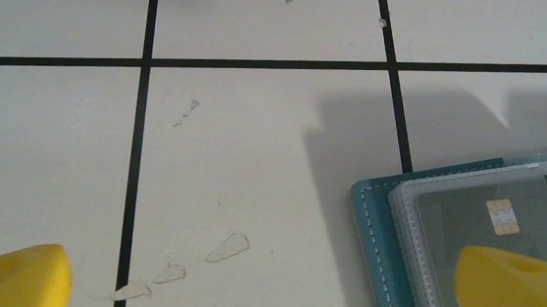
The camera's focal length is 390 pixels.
Q1. What left-right shift would put the TCP in line with the dark card at column 535, row 215?
A1. Right by 9.1 cm

Q2. Is the gripper to the left of the card holder at column 376, row 270 in the image? Yes or no?
A2. Yes

Q3. How far must the end effector move forward until its tips are level with the card holder at column 376, row 270?
A3. Roughly 2.1 cm

Q4. How far forward until the jaws are level with the dark card at column 535, row 215?
A4. Roughly 3.3 cm

